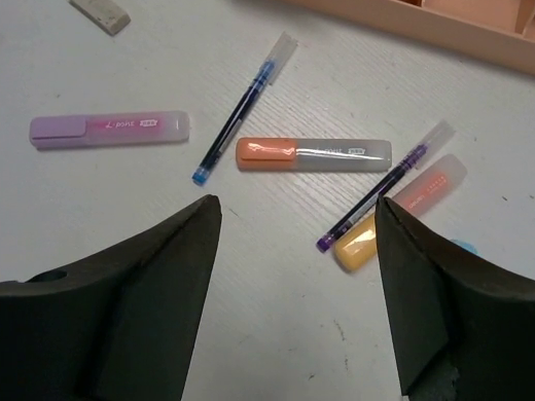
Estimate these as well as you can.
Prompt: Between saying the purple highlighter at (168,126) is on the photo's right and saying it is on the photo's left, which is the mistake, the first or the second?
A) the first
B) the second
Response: A) the first

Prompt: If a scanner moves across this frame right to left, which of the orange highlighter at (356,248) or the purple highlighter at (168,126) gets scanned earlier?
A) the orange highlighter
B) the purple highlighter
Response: A) the orange highlighter

